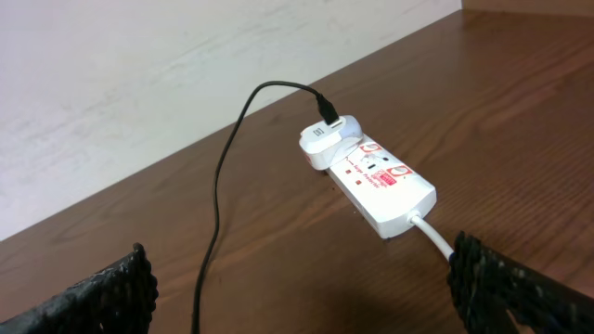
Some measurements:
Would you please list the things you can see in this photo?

Power strip, white adapter, black cable, white cord, gripper fingers

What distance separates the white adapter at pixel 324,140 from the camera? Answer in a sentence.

It's roughly 322 mm from the lens.

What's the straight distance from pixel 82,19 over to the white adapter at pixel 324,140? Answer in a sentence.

They're about 427 mm apart.

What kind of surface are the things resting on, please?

A dark brown wooden surface

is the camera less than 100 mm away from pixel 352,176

no

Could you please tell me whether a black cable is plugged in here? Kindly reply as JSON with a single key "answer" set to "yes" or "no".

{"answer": "yes"}

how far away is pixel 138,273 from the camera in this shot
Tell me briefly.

88 mm, roughly.

